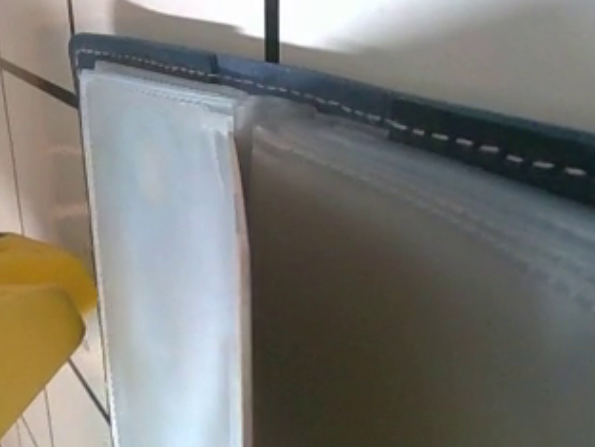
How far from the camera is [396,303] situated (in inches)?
3.16

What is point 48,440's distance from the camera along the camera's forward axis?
34.4 cm

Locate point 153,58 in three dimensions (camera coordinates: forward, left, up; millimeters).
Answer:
(143, 28, 31)

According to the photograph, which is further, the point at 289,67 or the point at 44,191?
the point at 44,191

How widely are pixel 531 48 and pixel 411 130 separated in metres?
0.016

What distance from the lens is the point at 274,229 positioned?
9.9 centimetres

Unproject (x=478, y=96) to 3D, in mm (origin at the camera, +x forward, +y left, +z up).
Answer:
(77, -18, 12)

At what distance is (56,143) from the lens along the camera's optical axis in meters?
0.224

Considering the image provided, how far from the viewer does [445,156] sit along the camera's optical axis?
0.256 ft

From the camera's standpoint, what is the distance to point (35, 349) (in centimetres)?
16.7

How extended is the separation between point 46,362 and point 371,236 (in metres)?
0.113

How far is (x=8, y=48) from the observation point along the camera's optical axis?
25.8cm

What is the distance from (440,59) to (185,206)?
5.4cm

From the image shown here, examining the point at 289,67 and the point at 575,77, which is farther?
the point at 289,67

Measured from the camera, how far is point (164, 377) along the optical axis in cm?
14.0

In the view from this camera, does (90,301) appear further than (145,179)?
Yes

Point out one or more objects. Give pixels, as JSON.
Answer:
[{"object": "thin sheet", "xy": [238, 333]}]

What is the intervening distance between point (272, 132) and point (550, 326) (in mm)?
47
